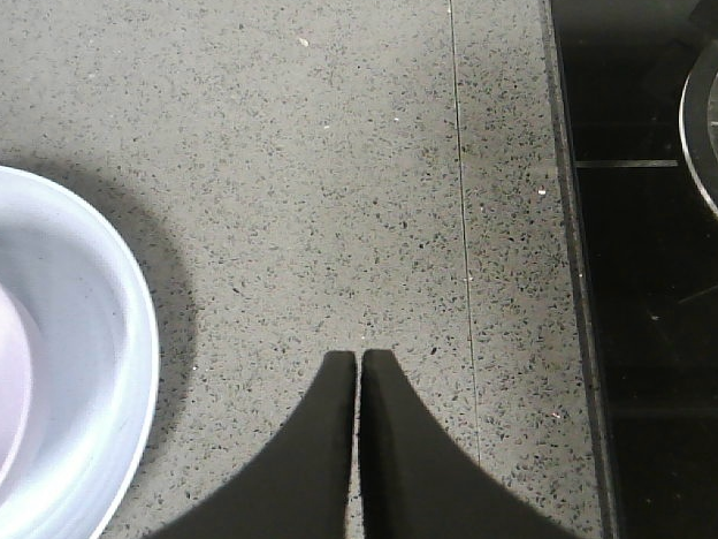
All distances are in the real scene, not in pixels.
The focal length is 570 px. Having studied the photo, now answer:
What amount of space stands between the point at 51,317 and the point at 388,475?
0.272 meters

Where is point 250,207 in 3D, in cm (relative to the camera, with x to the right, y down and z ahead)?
(-6.0, -3.4, 31.4)

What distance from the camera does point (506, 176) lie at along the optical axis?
31.5cm

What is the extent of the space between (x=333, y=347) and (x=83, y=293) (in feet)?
0.433

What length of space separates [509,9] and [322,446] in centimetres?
34.0

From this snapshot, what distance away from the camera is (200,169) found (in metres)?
0.322

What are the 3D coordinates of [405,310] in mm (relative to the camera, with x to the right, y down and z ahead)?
(24, 21, 295)

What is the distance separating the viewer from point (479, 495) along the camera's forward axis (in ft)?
0.226

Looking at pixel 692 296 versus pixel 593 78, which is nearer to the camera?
pixel 692 296

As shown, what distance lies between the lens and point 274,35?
0.348 meters

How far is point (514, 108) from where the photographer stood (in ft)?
1.073

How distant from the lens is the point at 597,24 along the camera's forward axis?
340 mm

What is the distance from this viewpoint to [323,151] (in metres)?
0.323

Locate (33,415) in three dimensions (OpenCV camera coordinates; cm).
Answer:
(-13.3, 5.9, 23.7)

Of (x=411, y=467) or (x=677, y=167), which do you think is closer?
(x=411, y=467)

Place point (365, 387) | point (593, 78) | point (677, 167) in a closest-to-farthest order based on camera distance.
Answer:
1. point (365, 387)
2. point (677, 167)
3. point (593, 78)

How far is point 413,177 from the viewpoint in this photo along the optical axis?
31.7 cm

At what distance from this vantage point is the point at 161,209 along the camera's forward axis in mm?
316

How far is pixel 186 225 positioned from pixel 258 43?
0.124m

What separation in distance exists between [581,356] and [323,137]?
0.182 meters

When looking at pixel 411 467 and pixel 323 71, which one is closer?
pixel 411 467

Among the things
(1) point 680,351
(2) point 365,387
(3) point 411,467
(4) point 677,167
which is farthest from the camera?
(4) point 677,167

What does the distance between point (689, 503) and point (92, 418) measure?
10.96 inches
